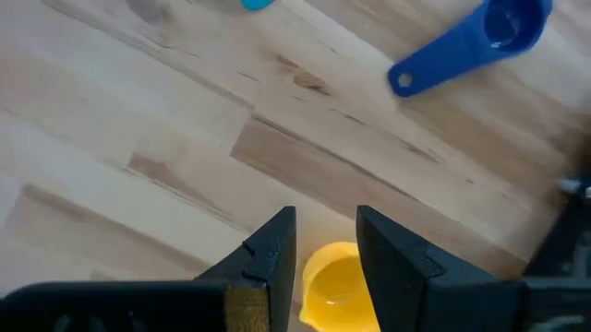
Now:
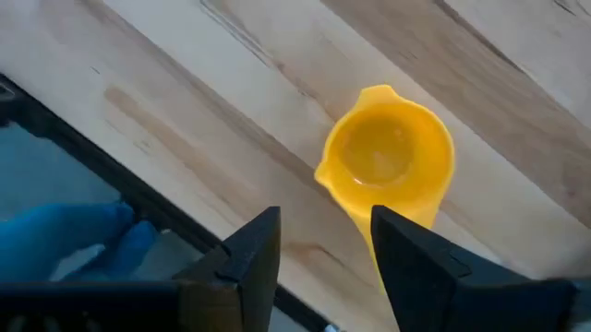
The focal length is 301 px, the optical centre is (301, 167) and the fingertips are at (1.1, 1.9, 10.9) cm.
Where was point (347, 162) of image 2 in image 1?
[322, 292]
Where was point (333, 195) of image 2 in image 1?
[316, 329]
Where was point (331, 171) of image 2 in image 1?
[312, 311]
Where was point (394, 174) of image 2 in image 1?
[354, 290]
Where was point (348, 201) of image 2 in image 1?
[329, 329]
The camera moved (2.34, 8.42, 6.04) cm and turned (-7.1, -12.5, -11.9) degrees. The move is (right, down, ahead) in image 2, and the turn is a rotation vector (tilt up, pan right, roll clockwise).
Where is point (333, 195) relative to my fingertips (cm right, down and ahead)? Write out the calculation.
In image 1: (316, 329)
Lens distortion: small
Without the rotation = (316, 329) rotated by (7.1, 12.5, 11.9) degrees = (351, 293)
Disparity in y = 293 - 195 = 98 px
Pixels from centre = 293 - 167 = 126 px
Depth = (focal length · move down - pixels from centre · move ahead) / disparity = (301 · 8.42 - 126 · 6.04) / 98 = (2534.42 - 761.04) / 98 = 1773.38 / 98 = 18.1 cm
Right of the camera = (x - centre x) · depth / focal length = (333 - 301) · 18.1 / 301 = 1.9 cm
Down from the camera = (y - centre y) · depth / focal length = (195 - 167) · 18.1 / 301 = 1.7 cm
Offset = (right, down, depth) - fingertips = (1.9, 1.7, 18.1) - (1.1, 1.9, 10.9) = (0.8, -0.2, 7.2) cm
Would closing now pinch that exact spot? no
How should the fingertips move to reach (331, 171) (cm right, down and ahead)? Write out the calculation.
In image 1: (312, 311)
Lens distortion: small
Without the rotation = (312, 311) rotated by (7.1, 12.5, 11.9) degrees = (351, 276)
Disparity in y = 276 - 171 = 105 px
Pixels from centre = 276 - 167 = 109 px
Depth = (focal length · move down - pixels from centre · move ahead) / disparity = (301 · 8.42 - 109 · 6.04) / 105 = (2534.42 - 658.36) / 105 = 1876.06 / 105 = 17.9 cm
Right of the camera = (x - centre x) · depth / focal length = (331 - 301) · 17.9 / 301 = 1.8 cm
Down from the camera = (y - centre y) · depth / focal length = (171 - 167) · 17.9 / 301 = 0.2 cm
Offset = (right, down, depth) - fingertips = (1.8, 0.2, 17.9) - (1.1, 1.9, 10.9) = (0.7, -1.7, 7.0) cm
Would closing now pinch that exact spot? no
